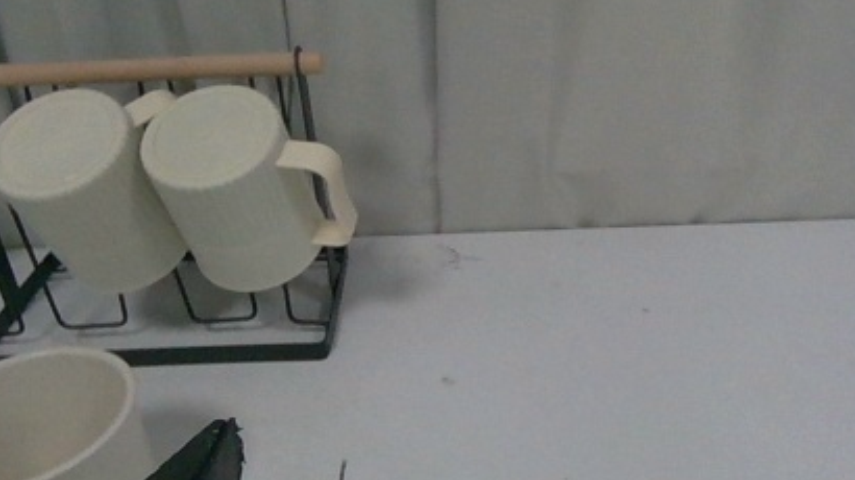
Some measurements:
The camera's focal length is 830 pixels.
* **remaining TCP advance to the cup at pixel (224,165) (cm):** 31
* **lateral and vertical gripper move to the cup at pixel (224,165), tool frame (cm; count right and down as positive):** -14, 11
